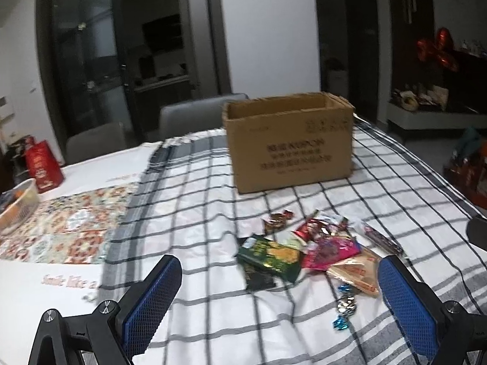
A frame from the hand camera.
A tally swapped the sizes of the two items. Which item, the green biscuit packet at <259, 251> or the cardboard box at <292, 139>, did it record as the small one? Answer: the cardboard box
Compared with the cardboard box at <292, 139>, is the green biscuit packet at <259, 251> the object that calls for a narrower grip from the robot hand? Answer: yes
